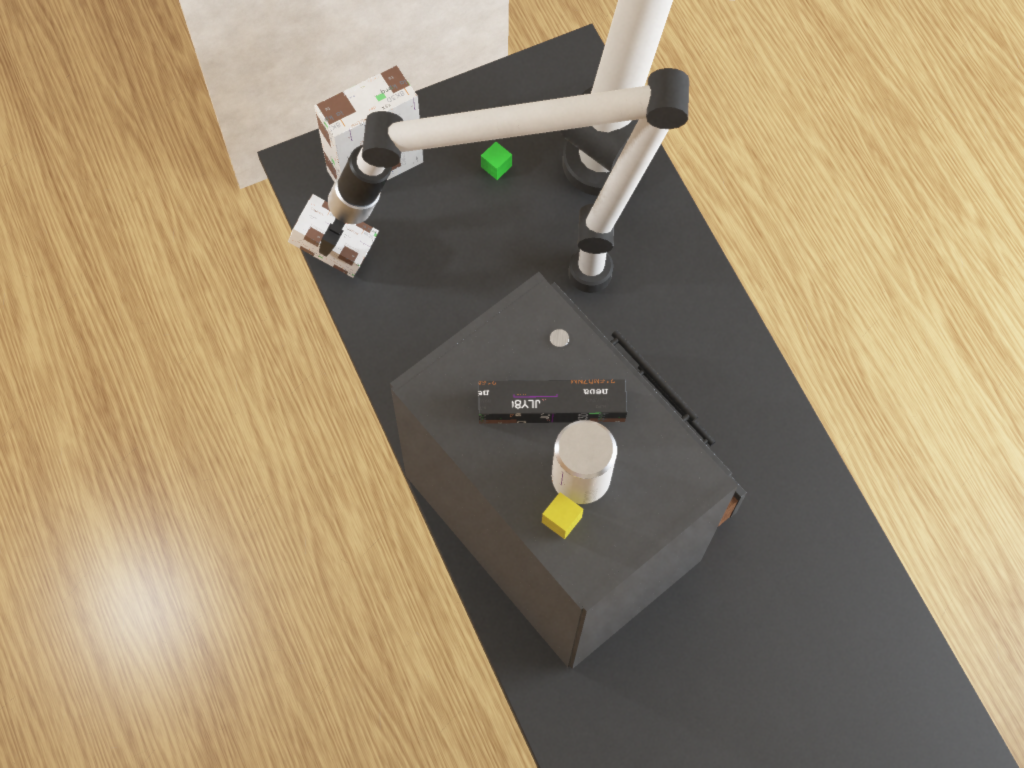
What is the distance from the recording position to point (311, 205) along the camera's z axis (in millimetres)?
2283

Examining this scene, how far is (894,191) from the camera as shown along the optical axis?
10.623ft

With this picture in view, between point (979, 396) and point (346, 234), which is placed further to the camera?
point (979, 396)

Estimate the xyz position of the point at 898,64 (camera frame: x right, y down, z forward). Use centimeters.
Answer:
(87.5, -72.3, 336.0)

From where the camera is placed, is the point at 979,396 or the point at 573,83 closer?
the point at 573,83

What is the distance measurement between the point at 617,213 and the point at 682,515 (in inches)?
20.07

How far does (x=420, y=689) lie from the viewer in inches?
111.16

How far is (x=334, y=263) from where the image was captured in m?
2.33

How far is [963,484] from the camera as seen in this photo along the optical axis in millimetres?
2989

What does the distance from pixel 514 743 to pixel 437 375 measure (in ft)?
3.64

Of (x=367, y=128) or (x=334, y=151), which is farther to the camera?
(x=334, y=151)

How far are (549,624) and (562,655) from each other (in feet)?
0.30

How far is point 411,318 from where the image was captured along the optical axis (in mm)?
2348

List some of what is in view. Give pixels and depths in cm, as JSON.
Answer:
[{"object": "cube", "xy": [496, 160], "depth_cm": 241.5}, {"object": "coin", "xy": [559, 338], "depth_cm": 194.3}]

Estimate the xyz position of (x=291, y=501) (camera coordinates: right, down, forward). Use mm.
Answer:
(-440, 234, 2960)

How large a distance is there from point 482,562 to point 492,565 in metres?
0.06

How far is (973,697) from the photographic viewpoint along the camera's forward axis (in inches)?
84.06

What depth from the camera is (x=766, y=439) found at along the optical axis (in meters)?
2.28
